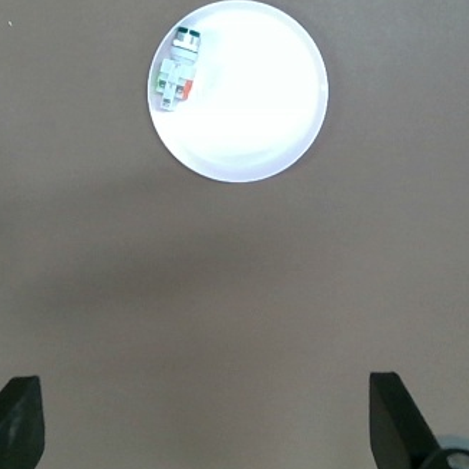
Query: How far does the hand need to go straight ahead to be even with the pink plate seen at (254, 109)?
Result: Around 433 millimeters forward.
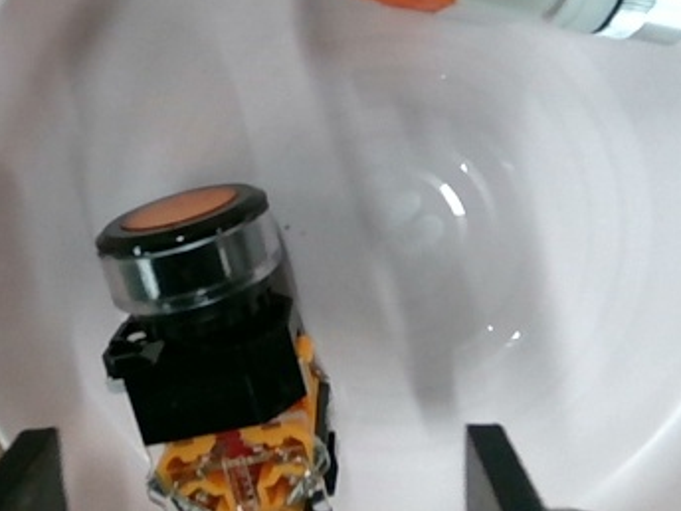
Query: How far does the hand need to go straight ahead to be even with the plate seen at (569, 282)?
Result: Around 7 millimeters forward.
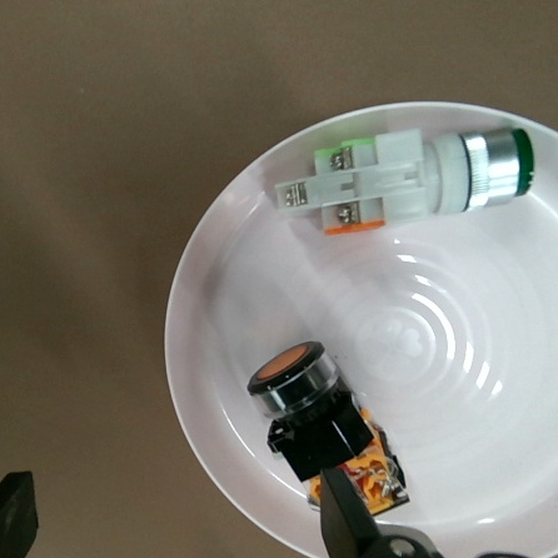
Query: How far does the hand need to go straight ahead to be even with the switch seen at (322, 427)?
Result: Around 19 millimeters forward.
